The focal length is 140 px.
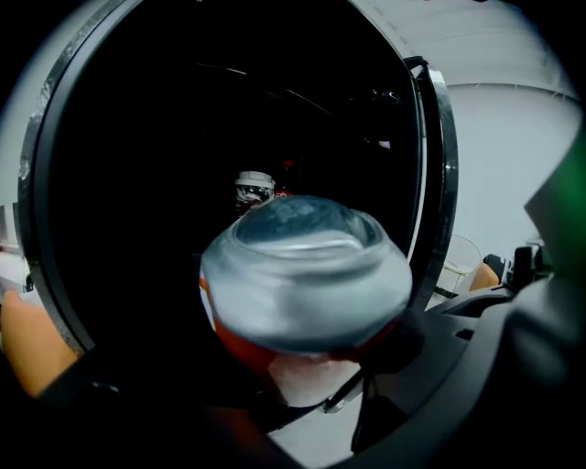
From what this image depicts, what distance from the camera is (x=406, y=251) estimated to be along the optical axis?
183mm

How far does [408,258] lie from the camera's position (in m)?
0.185

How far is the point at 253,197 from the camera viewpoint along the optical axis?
0.868 ft

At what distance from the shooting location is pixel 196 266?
10.99 inches

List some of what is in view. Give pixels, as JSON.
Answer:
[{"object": "can", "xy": [307, 276]}]

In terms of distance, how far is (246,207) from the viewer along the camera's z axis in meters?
0.269

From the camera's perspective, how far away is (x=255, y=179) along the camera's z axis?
254 millimetres

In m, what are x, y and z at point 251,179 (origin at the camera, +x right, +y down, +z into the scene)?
(-0.083, -0.108, 0.253)

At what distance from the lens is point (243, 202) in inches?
10.50

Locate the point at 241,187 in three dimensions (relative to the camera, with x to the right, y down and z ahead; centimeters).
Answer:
(-10.5, -9.4, 25.8)

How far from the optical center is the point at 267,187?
0.275 meters
